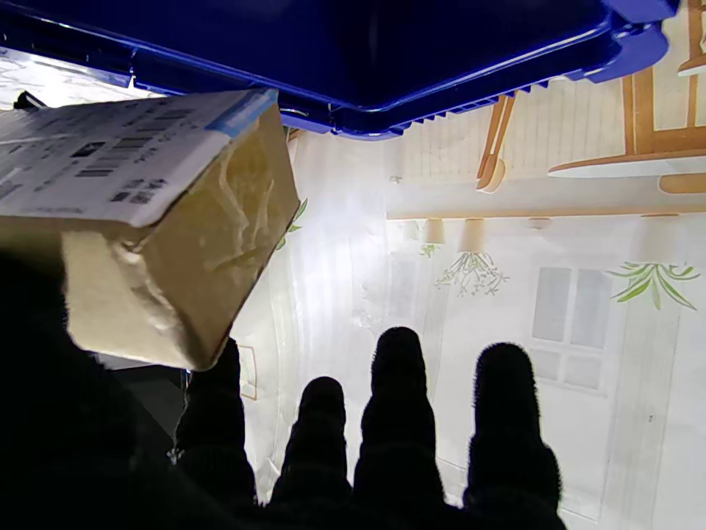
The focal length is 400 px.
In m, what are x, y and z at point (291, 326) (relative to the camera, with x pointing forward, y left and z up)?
(0.792, 0.125, -0.123)

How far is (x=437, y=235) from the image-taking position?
0.650 m

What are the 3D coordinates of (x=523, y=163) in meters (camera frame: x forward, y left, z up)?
(0.578, -0.228, 0.137)

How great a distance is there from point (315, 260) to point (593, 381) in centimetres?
45.1

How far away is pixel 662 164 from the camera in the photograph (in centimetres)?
50.5

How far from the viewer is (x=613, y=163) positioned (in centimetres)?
52.9

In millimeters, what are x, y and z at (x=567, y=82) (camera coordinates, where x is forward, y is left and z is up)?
(542, -264, 227)

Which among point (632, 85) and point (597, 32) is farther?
point (632, 85)

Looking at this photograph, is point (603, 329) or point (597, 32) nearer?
point (597, 32)

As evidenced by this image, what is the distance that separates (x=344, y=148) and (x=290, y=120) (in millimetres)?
430

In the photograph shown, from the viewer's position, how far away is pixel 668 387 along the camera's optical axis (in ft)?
1.537

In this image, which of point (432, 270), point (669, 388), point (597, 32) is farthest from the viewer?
point (432, 270)

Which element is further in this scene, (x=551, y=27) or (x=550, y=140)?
(x=550, y=140)

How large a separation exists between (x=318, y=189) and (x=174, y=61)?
50.4cm

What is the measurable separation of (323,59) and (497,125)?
1.224 ft

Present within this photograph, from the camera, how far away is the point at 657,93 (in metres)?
0.500

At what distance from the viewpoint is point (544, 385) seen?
540mm

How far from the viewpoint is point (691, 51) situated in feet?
1.557

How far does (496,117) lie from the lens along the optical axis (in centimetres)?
57.9

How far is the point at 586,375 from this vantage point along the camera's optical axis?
1.691ft

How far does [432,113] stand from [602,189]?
14.45 inches

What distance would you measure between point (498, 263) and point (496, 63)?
401mm

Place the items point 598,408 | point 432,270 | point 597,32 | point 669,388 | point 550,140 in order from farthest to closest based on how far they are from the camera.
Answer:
point 432,270 > point 550,140 > point 598,408 > point 669,388 > point 597,32
